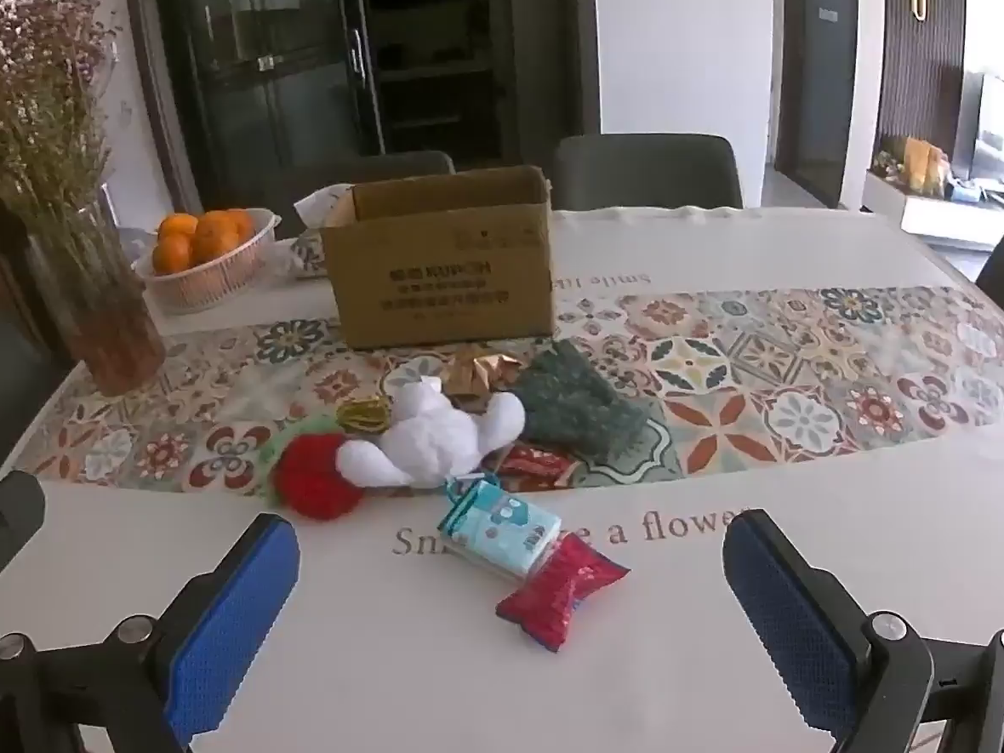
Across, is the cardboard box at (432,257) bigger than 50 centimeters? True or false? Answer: False.
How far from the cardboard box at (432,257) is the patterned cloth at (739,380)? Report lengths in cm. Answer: Roughly 33 centimeters.
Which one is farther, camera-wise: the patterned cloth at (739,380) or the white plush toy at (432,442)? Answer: The patterned cloth.
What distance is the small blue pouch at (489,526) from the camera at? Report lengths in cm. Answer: Roughly 35 centimeters.
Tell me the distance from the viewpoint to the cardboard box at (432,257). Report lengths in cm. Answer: Roughly 51 centimeters.
